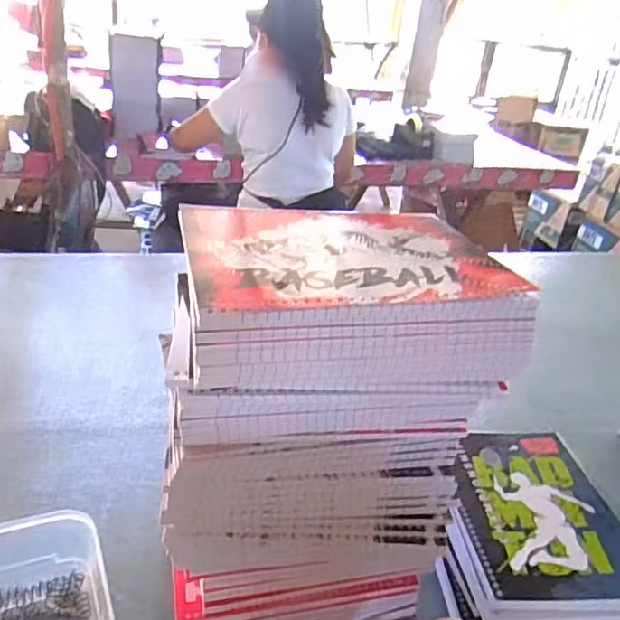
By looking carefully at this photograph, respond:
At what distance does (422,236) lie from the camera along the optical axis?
1.359 feet

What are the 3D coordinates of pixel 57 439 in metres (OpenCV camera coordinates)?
(-0.301, 0.155, 0.696)

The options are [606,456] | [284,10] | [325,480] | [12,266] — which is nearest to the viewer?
[325,480]

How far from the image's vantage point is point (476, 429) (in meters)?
0.842

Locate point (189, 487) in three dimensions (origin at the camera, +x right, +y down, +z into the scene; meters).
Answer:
(-0.077, 0.114, 0.374)

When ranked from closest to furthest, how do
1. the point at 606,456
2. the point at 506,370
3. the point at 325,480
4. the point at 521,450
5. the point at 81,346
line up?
the point at 506,370 < the point at 325,480 < the point at 521,450 < the point at 606,456 < the point at 81,346

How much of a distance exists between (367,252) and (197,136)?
1.790 m

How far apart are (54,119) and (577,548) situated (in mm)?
1842

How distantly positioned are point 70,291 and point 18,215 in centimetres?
73.0

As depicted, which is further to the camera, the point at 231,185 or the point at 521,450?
the point at 231,185

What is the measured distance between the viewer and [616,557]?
48.3 centimetres

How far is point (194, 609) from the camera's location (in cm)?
45.3

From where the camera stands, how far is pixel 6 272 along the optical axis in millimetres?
1092

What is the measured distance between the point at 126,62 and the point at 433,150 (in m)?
1.292

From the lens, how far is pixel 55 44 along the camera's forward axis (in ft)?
5.710

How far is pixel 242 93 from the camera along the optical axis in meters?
1.737

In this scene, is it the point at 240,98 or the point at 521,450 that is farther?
the point at 240,98

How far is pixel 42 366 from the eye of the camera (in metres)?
0.847

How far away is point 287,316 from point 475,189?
103.83 inches

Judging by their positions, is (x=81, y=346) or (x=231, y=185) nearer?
(x=81, y=346)

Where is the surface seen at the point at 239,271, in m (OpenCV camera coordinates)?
(-0.040, -0.022, 0.332)

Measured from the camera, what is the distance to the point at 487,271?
365 mm

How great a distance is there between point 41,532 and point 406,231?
41.1 centimetres
